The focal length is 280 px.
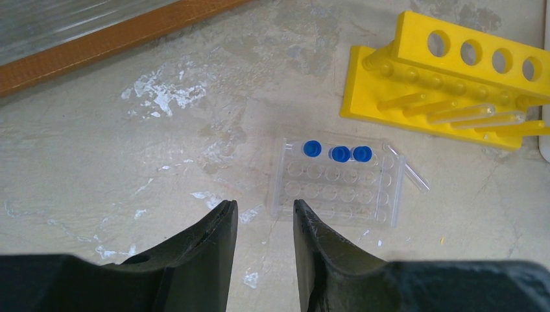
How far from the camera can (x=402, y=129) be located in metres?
0.323

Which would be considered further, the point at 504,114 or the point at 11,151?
the point at 504,114

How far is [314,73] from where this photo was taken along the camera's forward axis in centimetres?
30.1

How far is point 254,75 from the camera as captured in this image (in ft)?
0.948

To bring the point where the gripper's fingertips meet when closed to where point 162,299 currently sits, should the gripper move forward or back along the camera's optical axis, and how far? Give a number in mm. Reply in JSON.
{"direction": "back", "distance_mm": 96}

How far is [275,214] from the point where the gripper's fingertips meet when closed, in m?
0.155

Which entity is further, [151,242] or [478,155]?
[478,155]

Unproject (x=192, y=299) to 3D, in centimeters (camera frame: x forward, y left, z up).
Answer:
(7.0, 2.2, -3.5)

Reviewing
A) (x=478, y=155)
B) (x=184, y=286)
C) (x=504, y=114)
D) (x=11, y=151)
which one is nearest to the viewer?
(x=184, y=286)

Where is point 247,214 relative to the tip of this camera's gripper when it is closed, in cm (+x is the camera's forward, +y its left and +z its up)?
(14.5, 2.6, -3.4)

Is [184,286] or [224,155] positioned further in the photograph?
[224,155]

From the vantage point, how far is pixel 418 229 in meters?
0.332

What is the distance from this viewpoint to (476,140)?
33.0 cm

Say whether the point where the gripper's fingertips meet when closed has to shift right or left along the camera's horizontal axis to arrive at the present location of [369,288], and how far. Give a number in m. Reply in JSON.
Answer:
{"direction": "right", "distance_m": 0.021}

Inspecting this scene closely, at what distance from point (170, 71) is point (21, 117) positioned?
137 mm

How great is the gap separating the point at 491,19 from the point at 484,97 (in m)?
0.104

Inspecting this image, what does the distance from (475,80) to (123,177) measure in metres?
0.332

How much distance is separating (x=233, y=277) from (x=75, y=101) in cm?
23.0

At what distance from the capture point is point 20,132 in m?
0.251

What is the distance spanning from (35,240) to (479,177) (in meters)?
0.488

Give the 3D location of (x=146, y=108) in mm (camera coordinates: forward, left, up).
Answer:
(271, 129, 49)

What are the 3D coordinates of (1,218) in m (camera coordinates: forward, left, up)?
(0.251, 0.252, -0.053)

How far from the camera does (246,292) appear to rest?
29.6 centimetres

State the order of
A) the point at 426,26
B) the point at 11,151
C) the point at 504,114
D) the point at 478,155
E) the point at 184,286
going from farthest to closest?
the point at 478,155 → the point at 504,114 → the point at 11,151 → the point at 426,26 → the point at 184,286

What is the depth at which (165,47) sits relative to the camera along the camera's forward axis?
0.891 ft

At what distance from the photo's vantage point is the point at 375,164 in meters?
0.318

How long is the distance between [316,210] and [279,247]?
57 millimetres
